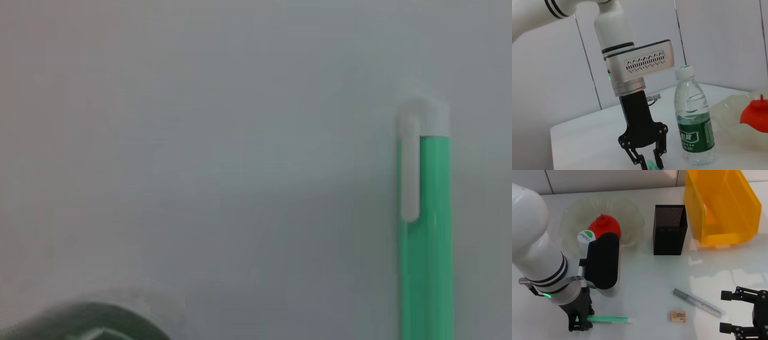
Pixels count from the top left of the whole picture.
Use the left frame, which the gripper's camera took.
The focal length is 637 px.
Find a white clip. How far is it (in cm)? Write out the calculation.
Location: (411, 182)
Edge pixels: (410, 116), (411, 221)
Apparent size = √((411 - 410)² + (221 - 116)²) = 105 px
Real size ≈ 3.2 cm
Depth = focal length · real size / apparent size = 637 · 3.2 / 105 = 19.4 cm
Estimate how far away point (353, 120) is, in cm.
19.8
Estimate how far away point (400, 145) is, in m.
0.197
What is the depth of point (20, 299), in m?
0.194
